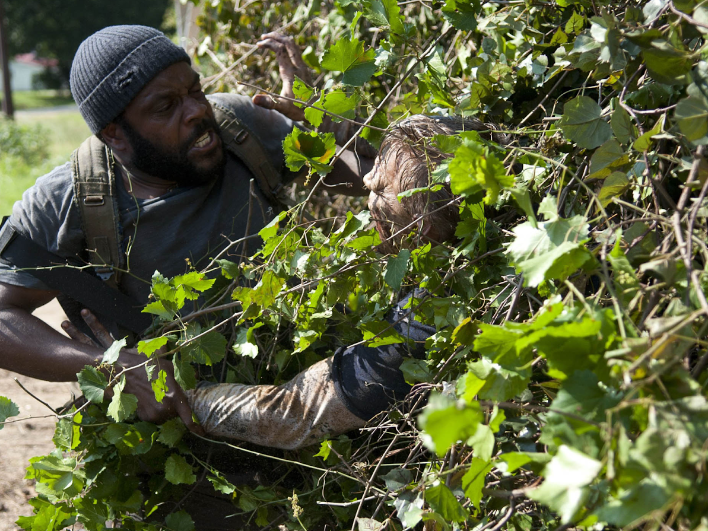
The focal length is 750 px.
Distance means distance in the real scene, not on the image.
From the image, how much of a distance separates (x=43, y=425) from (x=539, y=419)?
4164 millimetres

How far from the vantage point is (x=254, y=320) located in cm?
213

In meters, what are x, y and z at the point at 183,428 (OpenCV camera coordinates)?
(-0.51, 0.49, 2.22)

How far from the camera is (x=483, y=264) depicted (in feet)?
5.98

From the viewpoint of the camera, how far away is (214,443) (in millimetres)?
2242

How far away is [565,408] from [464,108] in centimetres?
119

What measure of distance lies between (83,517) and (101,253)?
88 cm

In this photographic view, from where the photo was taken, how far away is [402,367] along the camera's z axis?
1789 millimetres

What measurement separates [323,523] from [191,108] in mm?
1462

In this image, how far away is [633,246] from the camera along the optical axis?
135 centimetres

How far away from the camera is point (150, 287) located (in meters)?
2.65

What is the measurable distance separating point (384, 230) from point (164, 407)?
2.81 ft

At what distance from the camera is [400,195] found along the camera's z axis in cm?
171

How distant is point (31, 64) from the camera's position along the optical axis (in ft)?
194

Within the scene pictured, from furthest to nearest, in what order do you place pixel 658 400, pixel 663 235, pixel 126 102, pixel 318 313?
pixel 126 102 > pixel 318 313 > pixel 663 235 > pixel 658 400

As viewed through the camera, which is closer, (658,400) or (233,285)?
(658,400)

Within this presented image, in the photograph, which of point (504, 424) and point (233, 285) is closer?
point (504, 424)

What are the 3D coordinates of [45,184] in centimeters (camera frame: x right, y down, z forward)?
(-108, -28, 259)

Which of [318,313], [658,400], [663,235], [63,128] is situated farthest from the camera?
[63,128]

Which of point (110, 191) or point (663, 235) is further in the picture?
point (110, 191)

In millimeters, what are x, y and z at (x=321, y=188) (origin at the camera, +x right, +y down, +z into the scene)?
(-130, -309, 3032)

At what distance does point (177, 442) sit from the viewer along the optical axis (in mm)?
2248

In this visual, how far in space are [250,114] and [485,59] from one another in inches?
42.7
